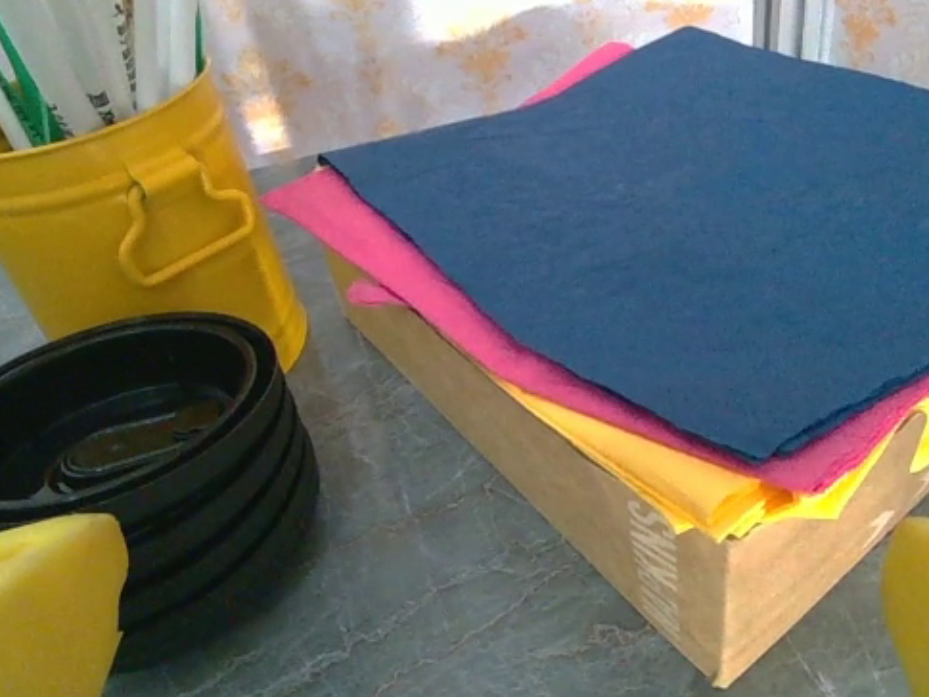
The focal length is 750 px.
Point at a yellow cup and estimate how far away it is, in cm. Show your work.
Position in the image: (127, 221)
Edge pixels: (12, 280), (252, 185)
Span in the image = √((252 - 12)² + (280 - 185)²) = 258 px
Physical span ≈ 8.2 cm
Distance from the camera = focal length · physical span / span in the image = 750 · 8.2 / 258 = 23.8 cm
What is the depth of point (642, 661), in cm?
18.3
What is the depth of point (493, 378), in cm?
19.2
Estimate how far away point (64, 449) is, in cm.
21.1
